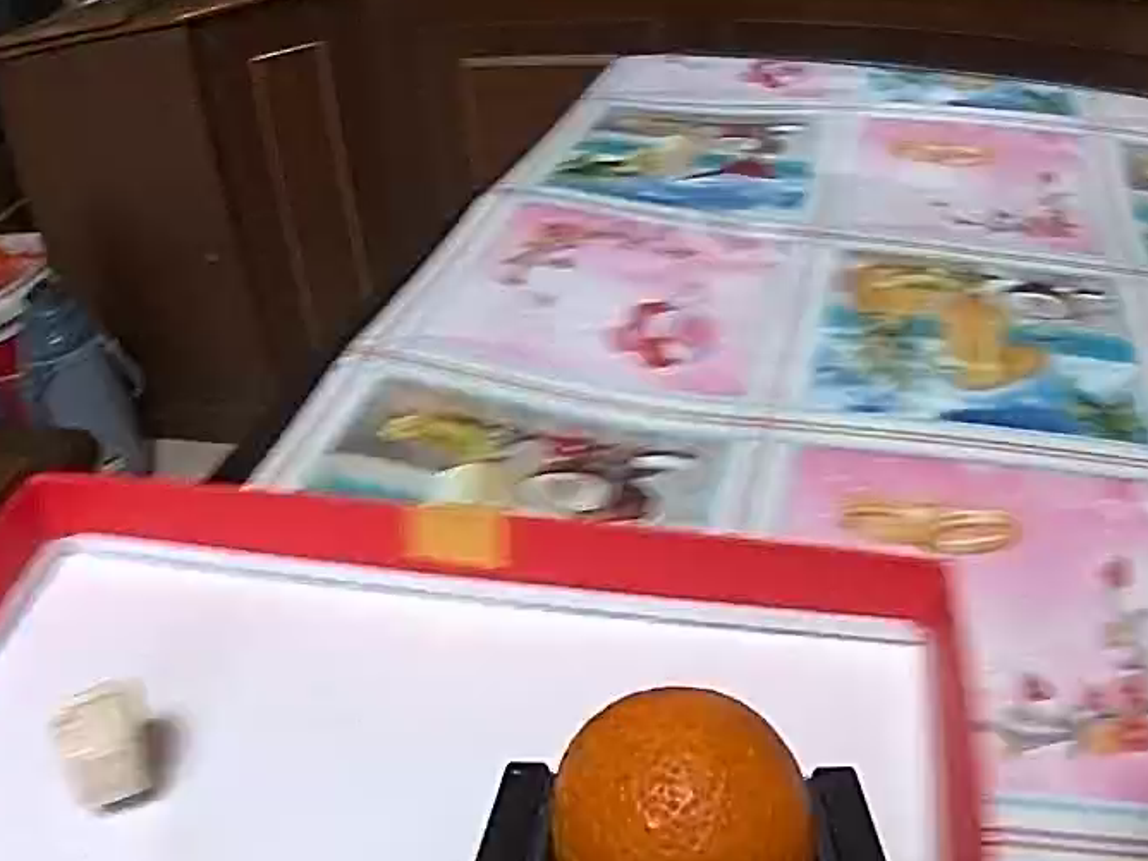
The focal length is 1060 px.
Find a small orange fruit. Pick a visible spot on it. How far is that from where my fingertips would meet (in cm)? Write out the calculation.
Where the fingertips would meet: pixel (680, 797), depth ≈ 13.1 cm
Small orange fruit: pixel (677, 812), depth ≈ 10.0 cm
Ahead = object depth - fingertip depth = 10.0 - 13.1 = -3.1 cm
Right of the fingertips ≈ 0.0 cm
Down from the fingertips ≈ -0.7 cm
Straight-line distance = sqrt(ahead^2 + right^2 + down^2) = sqrt((-3.1)^2 + 0.0^2 + (-0.7)^2) = 3.2 cm
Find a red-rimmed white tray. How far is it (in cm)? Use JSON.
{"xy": [344, 664], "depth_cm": 25.6}
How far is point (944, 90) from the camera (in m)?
0.571
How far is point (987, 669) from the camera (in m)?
0.266
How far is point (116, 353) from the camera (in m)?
1.469
